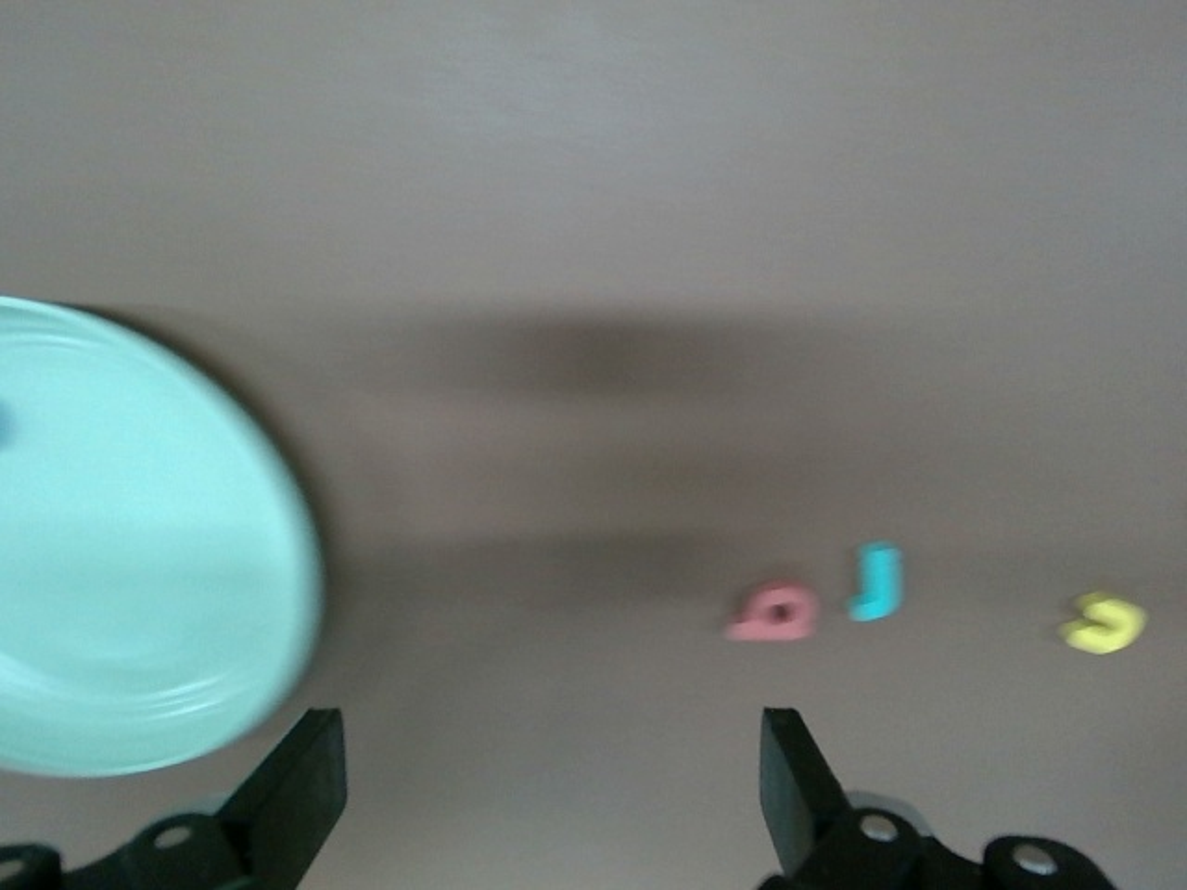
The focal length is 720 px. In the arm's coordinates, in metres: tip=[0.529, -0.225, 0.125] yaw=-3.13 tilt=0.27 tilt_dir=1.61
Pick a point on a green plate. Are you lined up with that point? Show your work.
Green plate: at (162, 564)
Spot straight below the gripper: (569, 493)
Error right in the picture ~ -0.166 m
Error up in the picture ~ -0.025 m
Picture right, in the arm's axes = (cos(yaw), sin(yaw)) = (cos(-3.13), sin(-3.13)) = (-1.000, -0.012)
Picture up, in the arm's axes = (-sin(yaw), cos(yaw)) = (0.012, -1.000)
Move = error right * picture right + error up * picture up = -0.166 * (-1.000, -0.012) + (-0.025) * (0.012, -1.000) = (0.166, 0.027) m
New position = tip + move = (0.529, -0.225) + (0.166, 0.027) = (0.695, -0.198) m
Length of the move = sqrt(0.166**2 + 0.027**2) = 0.168 m
Lined up (within 0.02 m)? 0.168 >= 0.02, so no
